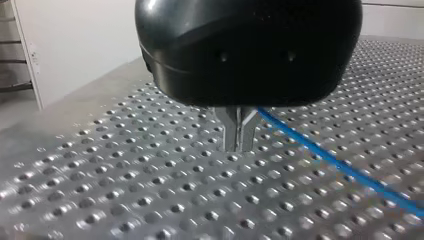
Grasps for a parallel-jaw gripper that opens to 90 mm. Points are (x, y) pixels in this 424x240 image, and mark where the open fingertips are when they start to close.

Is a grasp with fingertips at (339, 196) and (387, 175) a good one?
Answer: No

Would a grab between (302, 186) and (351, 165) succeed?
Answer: No

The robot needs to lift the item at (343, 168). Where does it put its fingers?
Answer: [[302, 159], [330, 148]]

